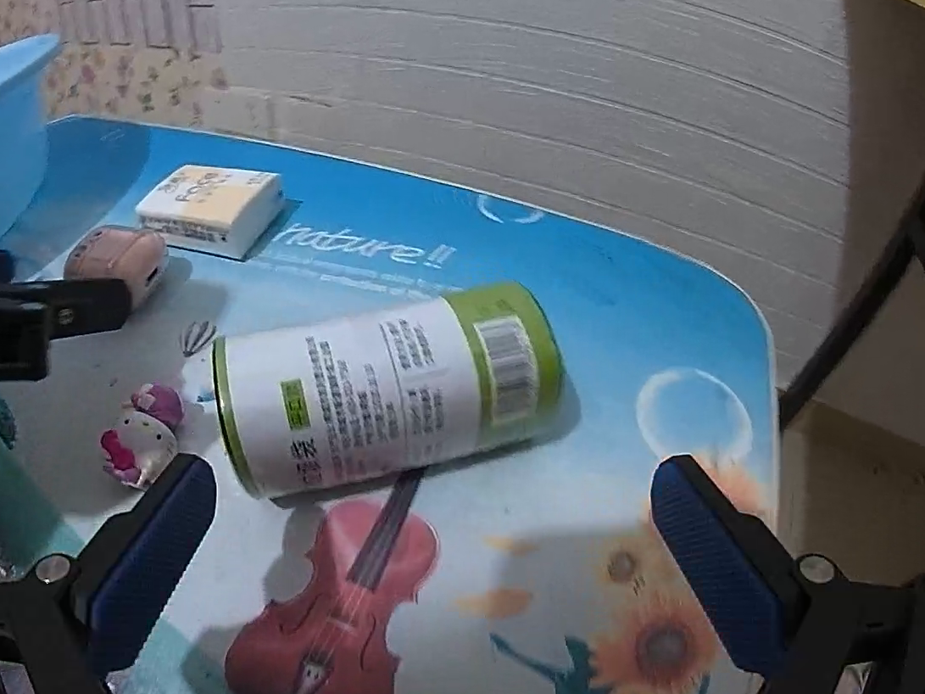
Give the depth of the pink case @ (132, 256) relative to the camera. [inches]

7.5 inches

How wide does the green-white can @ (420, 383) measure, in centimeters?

4.5 centimeters

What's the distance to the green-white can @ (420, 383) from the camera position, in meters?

0.132 meters

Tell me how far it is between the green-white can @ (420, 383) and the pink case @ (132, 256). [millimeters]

141 millimeters

